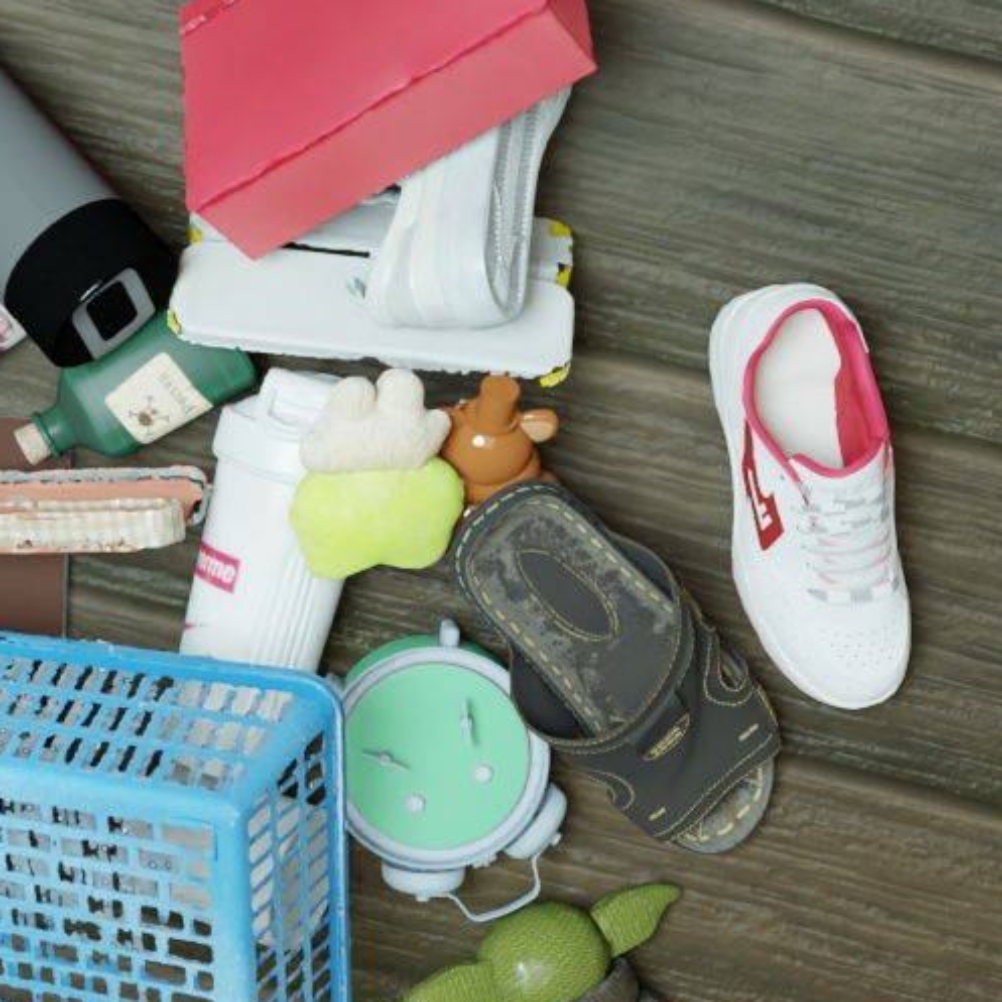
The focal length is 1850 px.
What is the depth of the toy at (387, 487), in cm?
92.9
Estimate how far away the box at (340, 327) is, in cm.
98.0
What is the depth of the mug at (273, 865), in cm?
102.3
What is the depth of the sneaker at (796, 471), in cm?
98.1
